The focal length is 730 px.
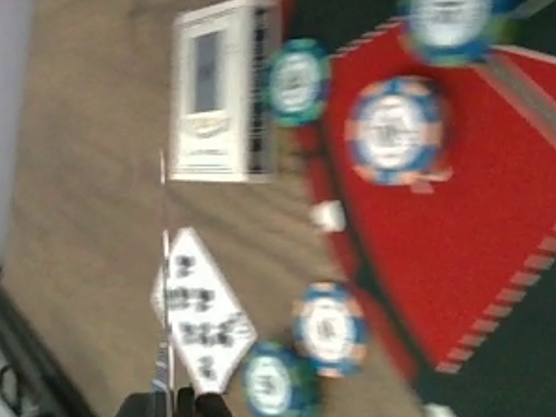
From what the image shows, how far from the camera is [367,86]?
0.304 meters

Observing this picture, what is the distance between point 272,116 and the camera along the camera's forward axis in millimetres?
352

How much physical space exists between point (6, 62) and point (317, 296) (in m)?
0.502

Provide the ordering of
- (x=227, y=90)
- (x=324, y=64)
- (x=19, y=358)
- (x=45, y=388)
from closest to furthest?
1. (x=324, y=64)
2. (x=227, y=90)
3. (x=45, y=388)
4. (x=19, y=358)

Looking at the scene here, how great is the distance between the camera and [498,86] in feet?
0.844

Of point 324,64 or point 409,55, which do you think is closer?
point 409,55

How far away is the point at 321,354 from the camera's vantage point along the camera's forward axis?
32.7cm

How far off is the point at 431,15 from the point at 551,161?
6.6cm

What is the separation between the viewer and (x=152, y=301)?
453 mm

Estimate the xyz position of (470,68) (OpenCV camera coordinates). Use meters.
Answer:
(0.066, -0.049, 0.265)

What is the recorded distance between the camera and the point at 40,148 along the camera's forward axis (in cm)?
61.5

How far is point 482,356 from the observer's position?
0.265 metres

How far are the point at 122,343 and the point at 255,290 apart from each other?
0.157m

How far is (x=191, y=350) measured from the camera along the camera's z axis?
1.358 feet

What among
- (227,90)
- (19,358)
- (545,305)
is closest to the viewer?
(545,305)

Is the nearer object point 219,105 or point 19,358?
point 219,105

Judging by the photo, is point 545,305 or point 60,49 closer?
point 545,305

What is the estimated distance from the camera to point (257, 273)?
0.368 meters

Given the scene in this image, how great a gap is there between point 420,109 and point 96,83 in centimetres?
31.5

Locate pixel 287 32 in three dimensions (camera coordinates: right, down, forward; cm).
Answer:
(0.4, -8.3, 34.6)

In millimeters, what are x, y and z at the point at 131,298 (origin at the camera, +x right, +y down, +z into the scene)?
(-96, 59, 476)

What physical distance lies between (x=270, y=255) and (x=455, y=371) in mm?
114

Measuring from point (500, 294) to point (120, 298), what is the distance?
294mm
